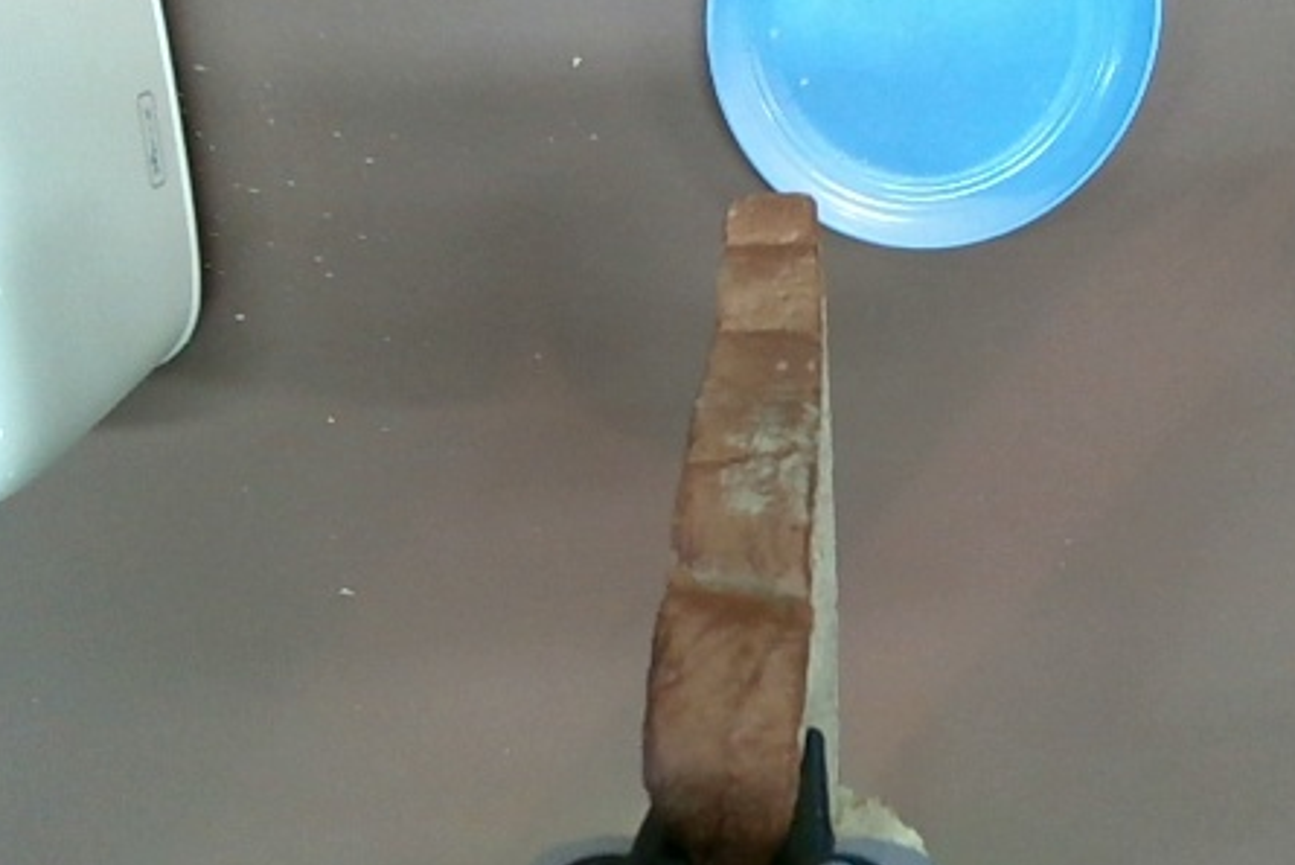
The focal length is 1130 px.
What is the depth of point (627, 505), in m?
0.59
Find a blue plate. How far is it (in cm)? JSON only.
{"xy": [935, 4], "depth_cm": 49.6}
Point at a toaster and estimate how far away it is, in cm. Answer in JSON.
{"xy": [36, 205], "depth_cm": 36.3}
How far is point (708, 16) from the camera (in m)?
0.47
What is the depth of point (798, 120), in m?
0.51
